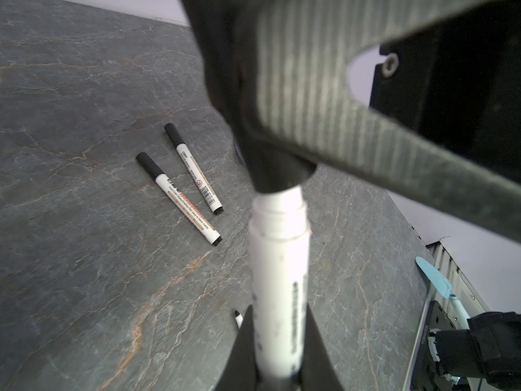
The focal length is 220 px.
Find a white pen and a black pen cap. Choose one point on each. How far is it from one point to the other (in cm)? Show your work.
White pen: at (198, 175), depth ≈ 28.9 cm
Black pen cap: at (169, 128), depth ≈ 30.2 cm
Gap across the image ≈ 7.6 cm
Depth gap = 30.2 - 28.9 = 1.3 cm
Straight-line distance = sqrt(gap across the image^2 + depth gap^2) = sqrt(7.6^2 + 1.3^2) = 7.7 cm
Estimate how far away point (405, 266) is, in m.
0.47
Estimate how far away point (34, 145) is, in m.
0.22
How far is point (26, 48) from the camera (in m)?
0.26
